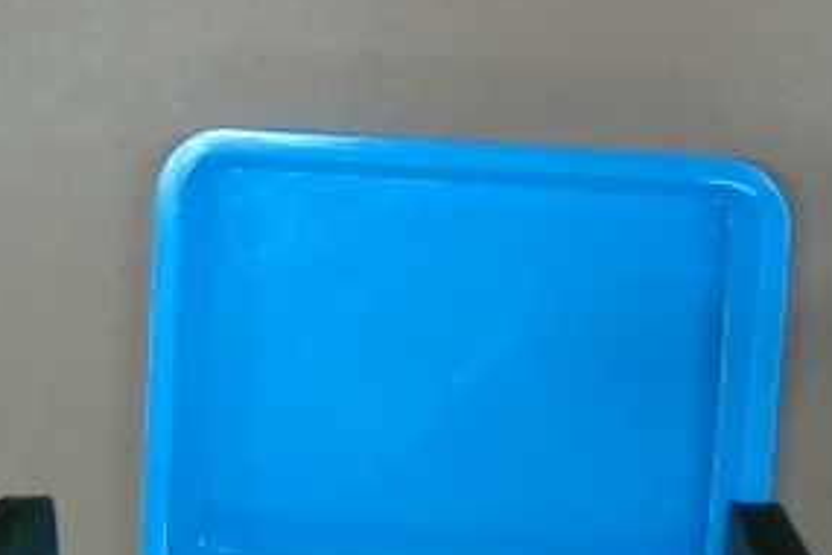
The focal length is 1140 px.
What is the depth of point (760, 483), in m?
0.598
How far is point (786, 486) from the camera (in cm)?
62.9
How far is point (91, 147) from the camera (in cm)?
63.3
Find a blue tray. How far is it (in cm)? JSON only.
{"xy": [462, 381], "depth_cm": 62.9}
